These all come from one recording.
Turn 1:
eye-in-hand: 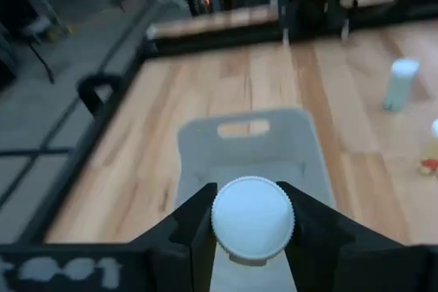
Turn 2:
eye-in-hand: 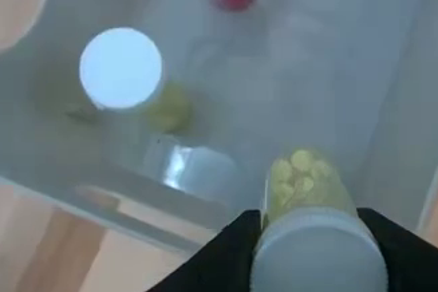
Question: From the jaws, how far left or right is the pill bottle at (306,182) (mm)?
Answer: left by 2

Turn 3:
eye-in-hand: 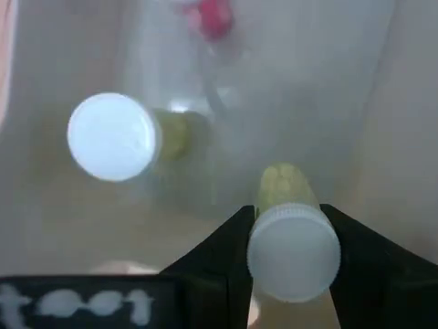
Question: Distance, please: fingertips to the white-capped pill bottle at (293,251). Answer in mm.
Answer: 30

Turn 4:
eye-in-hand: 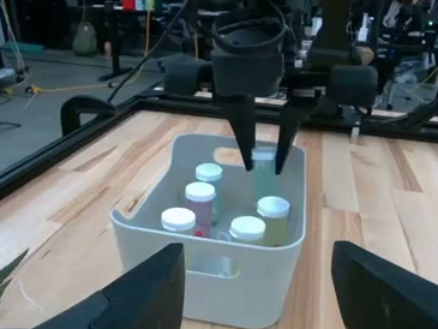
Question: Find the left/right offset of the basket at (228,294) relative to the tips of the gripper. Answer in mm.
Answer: left by 10

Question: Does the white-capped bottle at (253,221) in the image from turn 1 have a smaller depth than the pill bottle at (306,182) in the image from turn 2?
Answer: yes

